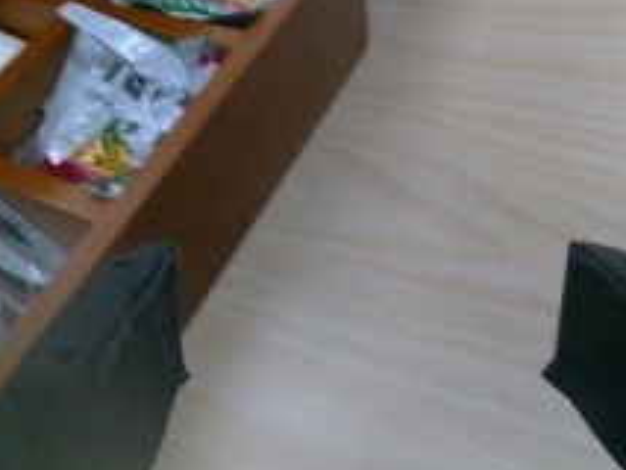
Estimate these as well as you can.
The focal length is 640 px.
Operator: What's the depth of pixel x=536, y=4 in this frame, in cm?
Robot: 25.2
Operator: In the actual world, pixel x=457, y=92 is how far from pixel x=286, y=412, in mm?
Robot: 129
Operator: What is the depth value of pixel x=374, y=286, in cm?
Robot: 18.9
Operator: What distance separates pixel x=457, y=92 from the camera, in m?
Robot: 0.230
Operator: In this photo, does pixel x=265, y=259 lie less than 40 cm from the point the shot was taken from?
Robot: yes
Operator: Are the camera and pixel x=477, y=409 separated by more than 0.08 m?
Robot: yes
